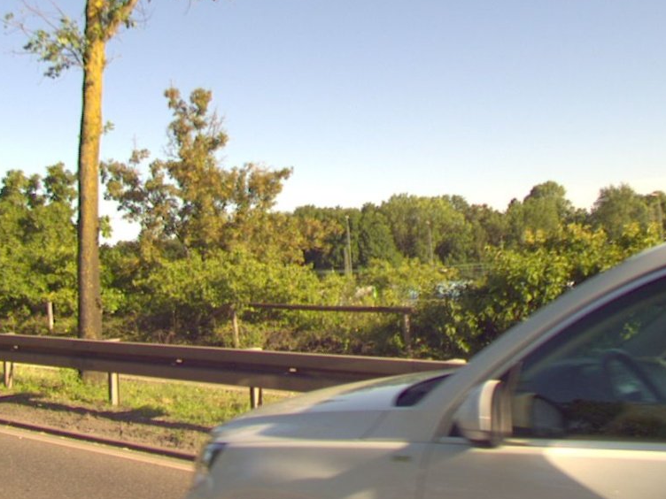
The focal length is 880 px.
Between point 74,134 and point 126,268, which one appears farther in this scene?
point 126,268

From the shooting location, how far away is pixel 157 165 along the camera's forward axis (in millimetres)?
17670

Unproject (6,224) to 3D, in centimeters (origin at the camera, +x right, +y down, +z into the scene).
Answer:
(-1048, -79, 2711)

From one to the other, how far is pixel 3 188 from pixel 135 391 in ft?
72.7

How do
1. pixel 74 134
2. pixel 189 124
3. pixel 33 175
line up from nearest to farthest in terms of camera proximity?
pixel 74 134 → pixel 189 124 → pixel 33 175

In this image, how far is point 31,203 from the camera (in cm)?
2938

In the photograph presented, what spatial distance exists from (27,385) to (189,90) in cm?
904

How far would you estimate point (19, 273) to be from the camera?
18024 millimetres

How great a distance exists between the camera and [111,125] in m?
10.2

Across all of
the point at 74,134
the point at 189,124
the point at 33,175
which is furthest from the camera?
the point at 33,175

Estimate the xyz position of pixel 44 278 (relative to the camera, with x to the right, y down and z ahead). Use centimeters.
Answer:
(-599, 58, 1755)

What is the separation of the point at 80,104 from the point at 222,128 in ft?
28.3

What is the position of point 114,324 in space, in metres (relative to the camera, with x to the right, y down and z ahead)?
(-3.81, 1.23, 14.69)

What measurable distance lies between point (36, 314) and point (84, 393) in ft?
26.3

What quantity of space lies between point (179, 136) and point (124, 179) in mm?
1495

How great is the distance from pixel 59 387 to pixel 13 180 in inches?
806

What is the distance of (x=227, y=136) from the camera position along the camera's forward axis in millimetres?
18387

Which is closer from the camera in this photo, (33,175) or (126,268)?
(126,268)

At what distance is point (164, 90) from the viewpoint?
17.9 metres

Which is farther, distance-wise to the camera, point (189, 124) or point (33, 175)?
point (33, 175)

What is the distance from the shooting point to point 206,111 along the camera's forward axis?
18.2 meters

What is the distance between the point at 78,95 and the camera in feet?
32.5

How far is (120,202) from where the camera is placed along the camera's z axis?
1733cm
